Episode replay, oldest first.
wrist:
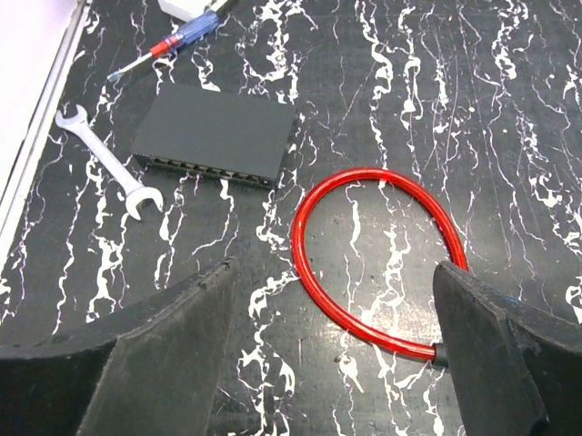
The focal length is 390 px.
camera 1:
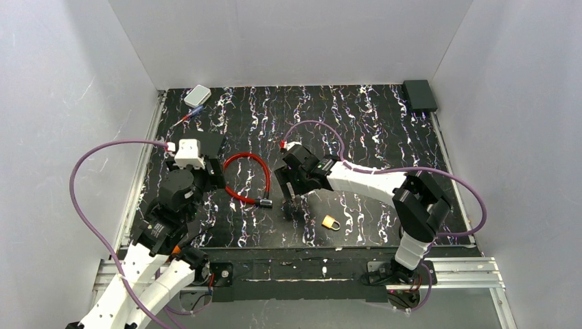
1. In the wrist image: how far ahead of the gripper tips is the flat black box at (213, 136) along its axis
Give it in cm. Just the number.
26.0
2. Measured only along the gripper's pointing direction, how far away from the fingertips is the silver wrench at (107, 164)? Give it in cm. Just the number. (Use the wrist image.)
23.9
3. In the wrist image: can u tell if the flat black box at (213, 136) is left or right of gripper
left
